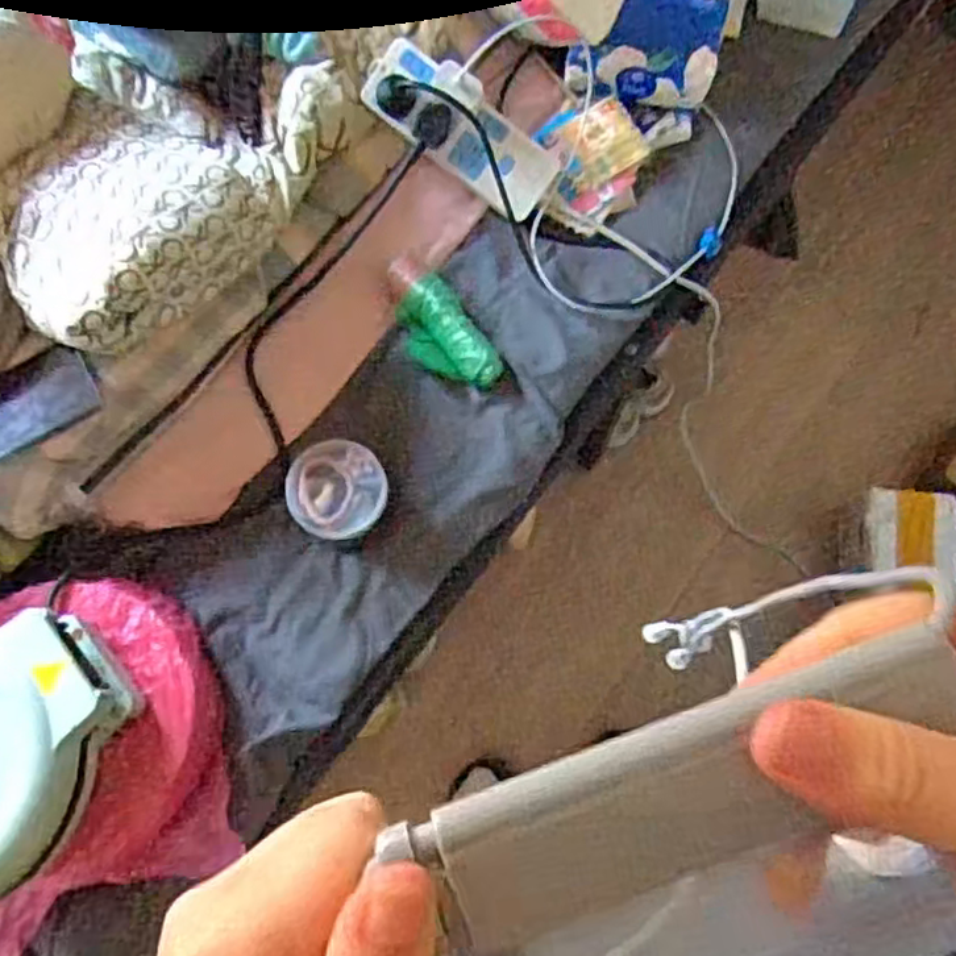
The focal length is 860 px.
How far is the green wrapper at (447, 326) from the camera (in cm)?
78.4
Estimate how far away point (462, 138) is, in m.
0.779
